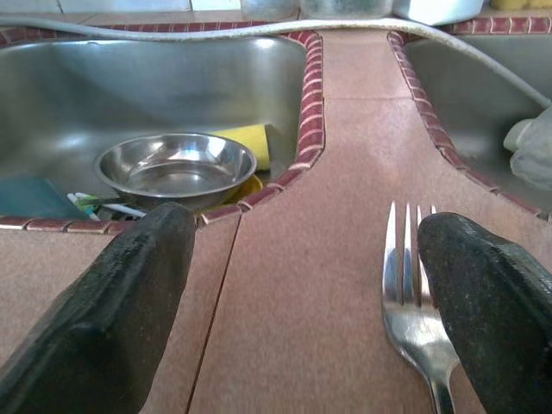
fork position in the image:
414,293
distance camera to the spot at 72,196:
16.7 in.
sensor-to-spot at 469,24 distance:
14.8 in.
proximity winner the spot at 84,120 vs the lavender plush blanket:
Lavender plush blanket not visible.
